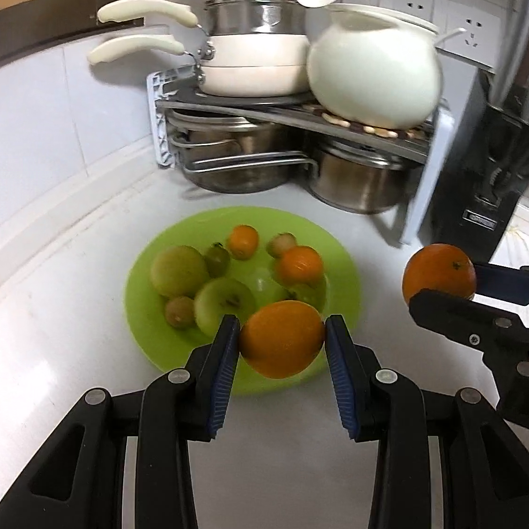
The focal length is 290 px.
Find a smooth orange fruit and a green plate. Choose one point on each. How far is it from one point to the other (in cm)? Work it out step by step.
Smooth orange fruit: at (282, 338), depth ≈ 10.9 cm
Green plate: at (332, 250), depth ≈ 29.8 cm
Gap in the image plane ≈ 6.2 cm
Depth gap = 29.8 - 10.9 = 18.9 cm
Distance = sqrt(gap in the image plane^2 + depth gap^2) = sqrt(6.2^2 + 18.9^2) = 19.9 cm
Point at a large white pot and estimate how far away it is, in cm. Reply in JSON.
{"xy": [375, 72], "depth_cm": 22.2}
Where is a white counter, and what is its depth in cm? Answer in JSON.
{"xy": [51, 306], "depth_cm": 23.3}
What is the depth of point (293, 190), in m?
0.417
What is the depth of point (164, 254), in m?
0.235
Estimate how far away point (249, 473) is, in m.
0.152
